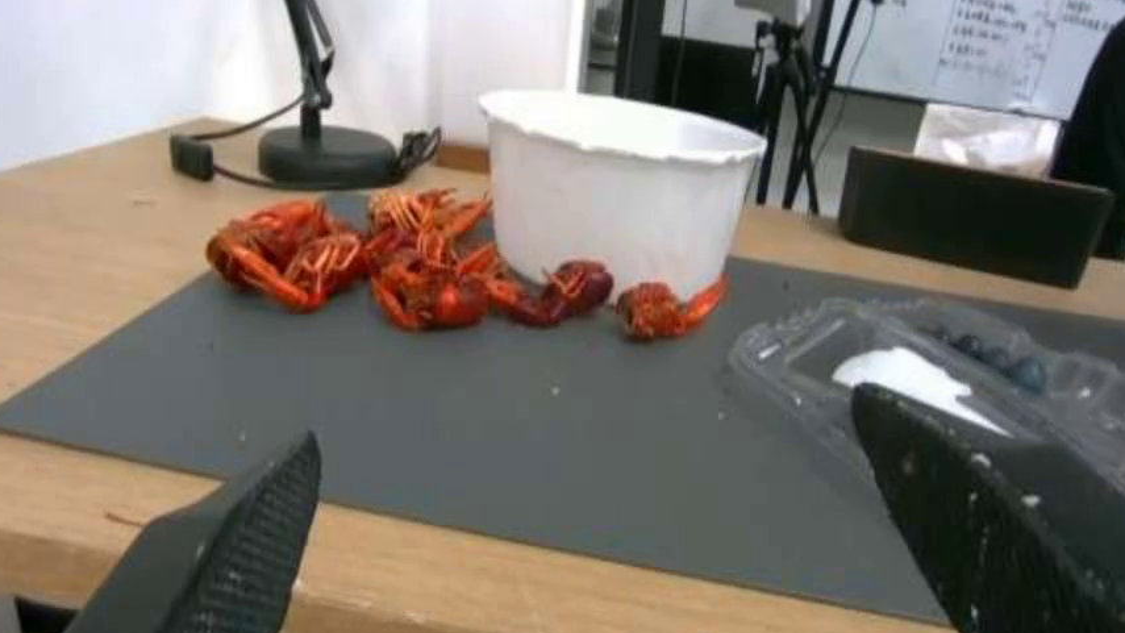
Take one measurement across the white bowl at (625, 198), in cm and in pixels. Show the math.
Physical span: about 17.7 cm
Opposite edges: (493, 172), (736, 221)
Span in the image = sqrt((736 - 493)^2 + (221 - 172)^2) = 248 px
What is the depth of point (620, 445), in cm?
31.5
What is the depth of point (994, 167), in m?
0.657
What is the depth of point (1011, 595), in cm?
7.9
